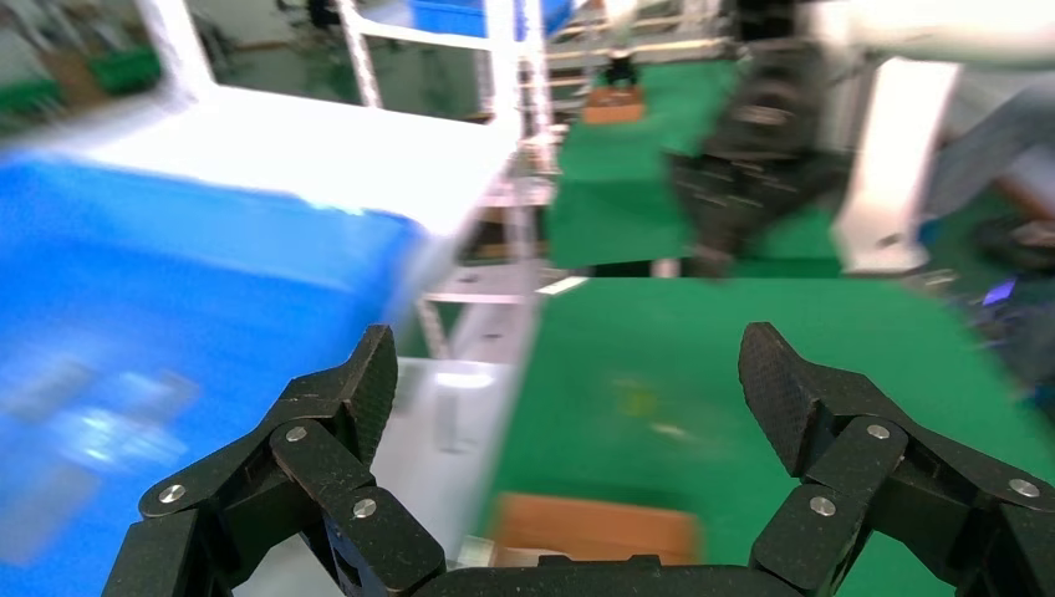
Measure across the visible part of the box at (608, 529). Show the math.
True span ~ 20.5 cm
Opposite edges: (494, 529), (697, 529)
Span in the image = 697 - 494 = 203 px
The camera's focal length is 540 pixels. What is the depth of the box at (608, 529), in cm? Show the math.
Distance = focal length * true span / span in the image = 540 * 20.5 / 203 = 54.5 cm
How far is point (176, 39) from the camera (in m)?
0.839
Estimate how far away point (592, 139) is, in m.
1.566
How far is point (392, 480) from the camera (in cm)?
75.9
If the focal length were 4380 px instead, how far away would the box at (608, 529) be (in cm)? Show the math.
Distance = focal length * true span / span in the image = 4380 * 20.5 / 203 = 442.3 cm
